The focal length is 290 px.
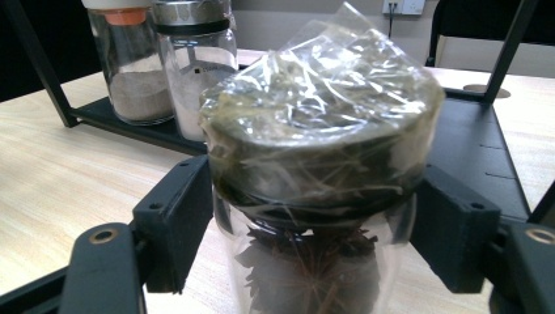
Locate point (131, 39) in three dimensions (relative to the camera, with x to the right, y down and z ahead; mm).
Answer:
(-117, -96, 230)

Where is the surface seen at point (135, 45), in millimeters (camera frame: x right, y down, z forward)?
(-115, -93, 233)

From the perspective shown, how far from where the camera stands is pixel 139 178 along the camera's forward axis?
22.2 centimetres

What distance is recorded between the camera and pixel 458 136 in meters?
0.24

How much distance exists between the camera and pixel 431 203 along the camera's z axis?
0.247 ft

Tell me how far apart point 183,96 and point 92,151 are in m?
0.11

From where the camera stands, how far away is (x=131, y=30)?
8.93 inches

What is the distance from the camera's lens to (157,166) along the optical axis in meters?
0.23

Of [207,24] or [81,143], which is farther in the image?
[81,143]

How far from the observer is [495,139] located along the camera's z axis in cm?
23.2

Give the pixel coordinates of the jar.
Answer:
[314, 131]

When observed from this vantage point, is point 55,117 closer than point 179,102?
No

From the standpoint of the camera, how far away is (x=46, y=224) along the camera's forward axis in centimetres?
18.3

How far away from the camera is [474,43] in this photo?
128.9cm

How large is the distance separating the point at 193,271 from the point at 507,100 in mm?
382

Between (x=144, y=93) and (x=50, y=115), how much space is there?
160 millimetres

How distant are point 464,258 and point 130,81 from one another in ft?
0.86

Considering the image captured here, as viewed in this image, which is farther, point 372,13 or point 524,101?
point 372,13
